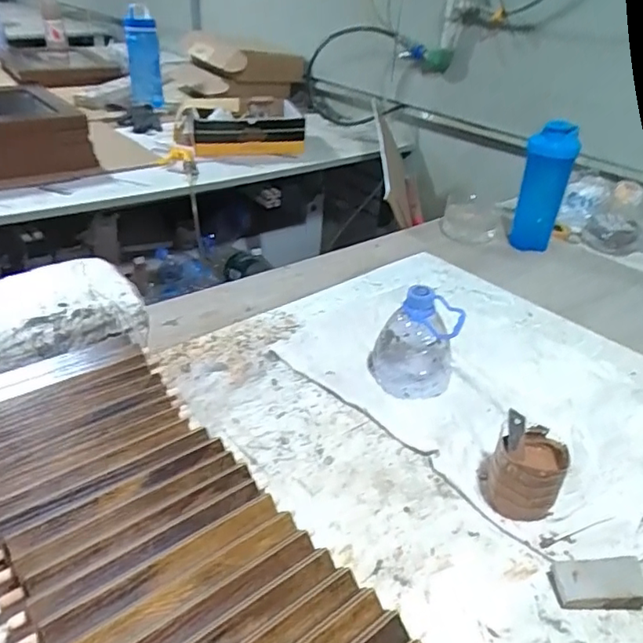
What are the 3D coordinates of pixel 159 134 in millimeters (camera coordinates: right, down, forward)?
(-542, -626, 1893)

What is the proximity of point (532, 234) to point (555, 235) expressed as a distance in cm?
12.0

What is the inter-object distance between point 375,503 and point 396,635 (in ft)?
0.530

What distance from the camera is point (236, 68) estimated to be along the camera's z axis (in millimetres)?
1789

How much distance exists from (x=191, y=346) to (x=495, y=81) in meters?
1.067

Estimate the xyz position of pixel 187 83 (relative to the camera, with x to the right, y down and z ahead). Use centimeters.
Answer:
(-49.4, -88.0, 209.1)

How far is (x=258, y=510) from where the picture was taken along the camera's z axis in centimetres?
46.8

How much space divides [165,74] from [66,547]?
2478mm

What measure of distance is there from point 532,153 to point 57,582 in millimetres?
896

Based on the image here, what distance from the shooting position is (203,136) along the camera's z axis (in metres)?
1.557

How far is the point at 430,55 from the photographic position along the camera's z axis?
1.341 meters

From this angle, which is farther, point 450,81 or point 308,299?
point 450,81

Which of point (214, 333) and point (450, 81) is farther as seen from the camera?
point (450, 81)

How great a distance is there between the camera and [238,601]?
1.327ft

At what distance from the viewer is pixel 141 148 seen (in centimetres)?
189.0

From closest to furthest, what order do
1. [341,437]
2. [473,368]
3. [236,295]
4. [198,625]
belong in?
[198,625] < [341,437] < [473,368] < [236,295]

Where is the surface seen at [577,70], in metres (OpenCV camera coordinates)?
(0.612, -0.601, 1.352)

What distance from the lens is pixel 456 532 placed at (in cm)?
52.6

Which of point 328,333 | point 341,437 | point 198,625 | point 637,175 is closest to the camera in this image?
point 198,625

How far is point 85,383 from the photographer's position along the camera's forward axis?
59.2cm

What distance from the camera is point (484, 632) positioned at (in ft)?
1.466

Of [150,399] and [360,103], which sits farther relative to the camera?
[360,103]

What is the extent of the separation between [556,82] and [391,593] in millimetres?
1310
